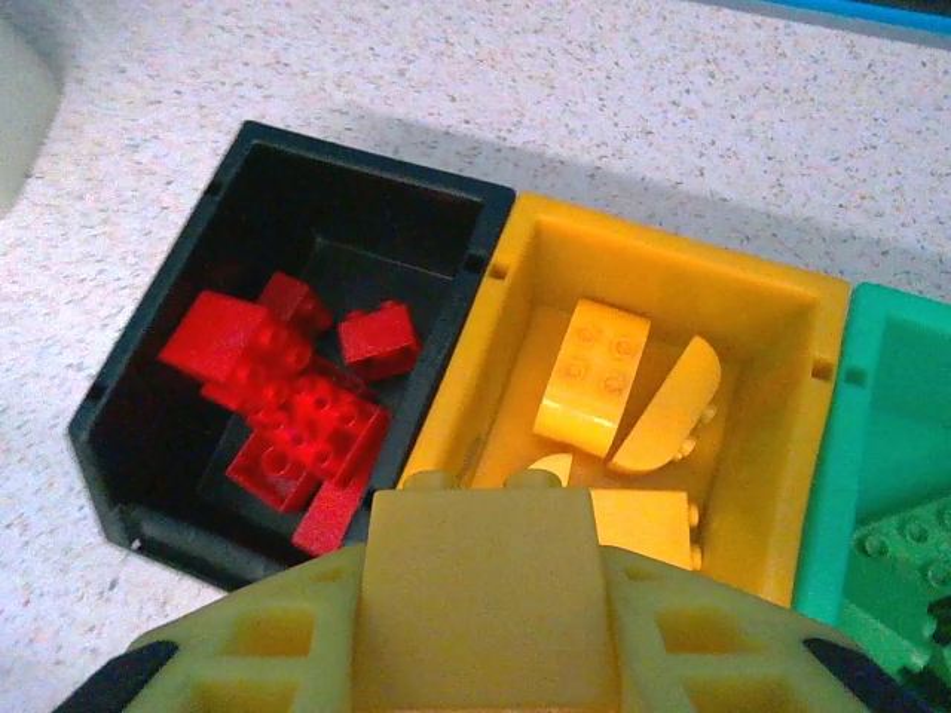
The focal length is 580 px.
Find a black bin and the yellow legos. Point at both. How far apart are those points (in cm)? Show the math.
Black bin: pixel (372, 222), depth ≈ 26.5 cm
Yellow legos: pixel (601, 373), depth ≈ 23.0 cm
Gap in the image plane ≈ 11.9 cm
Depth gap = 26.5 − 23.0 = 3.5 cm
Straight-line distance = √(gap in the image plane² + depth gap²) = √(11.9² + 3.5²) = 12.4 cm
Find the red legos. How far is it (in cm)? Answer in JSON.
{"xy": [290, 403], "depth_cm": 23.4}
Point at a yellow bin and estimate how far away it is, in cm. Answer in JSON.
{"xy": [670, 284], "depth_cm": 22.1}
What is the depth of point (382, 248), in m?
0.290
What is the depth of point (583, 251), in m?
0.222
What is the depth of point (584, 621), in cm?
6.8
